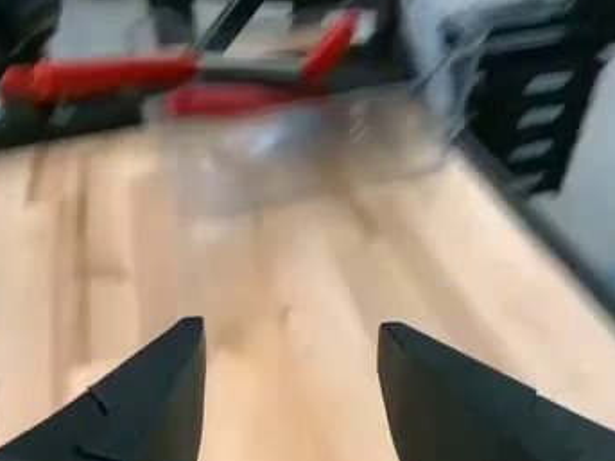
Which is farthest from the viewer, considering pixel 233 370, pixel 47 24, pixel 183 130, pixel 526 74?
pixel 526 74

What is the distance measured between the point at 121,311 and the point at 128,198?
0.13m

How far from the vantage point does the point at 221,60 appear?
1.319 feet

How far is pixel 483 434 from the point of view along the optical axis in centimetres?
7.2

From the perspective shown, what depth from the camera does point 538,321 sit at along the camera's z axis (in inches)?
14.29

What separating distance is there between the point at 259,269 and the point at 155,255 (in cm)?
7.8

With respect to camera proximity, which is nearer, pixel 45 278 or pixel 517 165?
pixel 45 278

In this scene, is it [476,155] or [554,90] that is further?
[554,90]

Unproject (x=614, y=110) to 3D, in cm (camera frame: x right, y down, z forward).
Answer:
(106.6, -42.1, 217.6)

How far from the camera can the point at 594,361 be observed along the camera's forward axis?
1.120 feet

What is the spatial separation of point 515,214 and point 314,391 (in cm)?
21.2

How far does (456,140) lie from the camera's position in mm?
514

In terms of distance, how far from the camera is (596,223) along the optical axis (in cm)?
171.0

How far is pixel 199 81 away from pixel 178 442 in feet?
1.09

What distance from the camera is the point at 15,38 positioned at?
45.4 centimetres

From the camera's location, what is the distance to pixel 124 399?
70 millimetres

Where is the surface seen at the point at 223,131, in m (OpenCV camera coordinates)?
(-0.059, -0.068, 0.397)

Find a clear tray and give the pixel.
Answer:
(359, 119)
